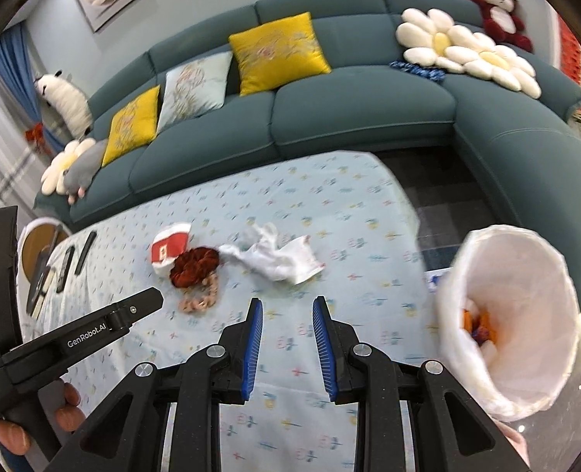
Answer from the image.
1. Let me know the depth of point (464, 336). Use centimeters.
Roughly 17.0 cm.
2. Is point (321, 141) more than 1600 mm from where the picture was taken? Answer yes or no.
No.
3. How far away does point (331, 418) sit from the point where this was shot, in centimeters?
Roughly 19.6 cm.
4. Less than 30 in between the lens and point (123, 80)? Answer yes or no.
No.
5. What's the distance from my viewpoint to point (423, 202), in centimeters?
Roughly 85.5 cm.
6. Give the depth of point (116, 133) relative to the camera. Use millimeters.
Roughly 1046 mm.
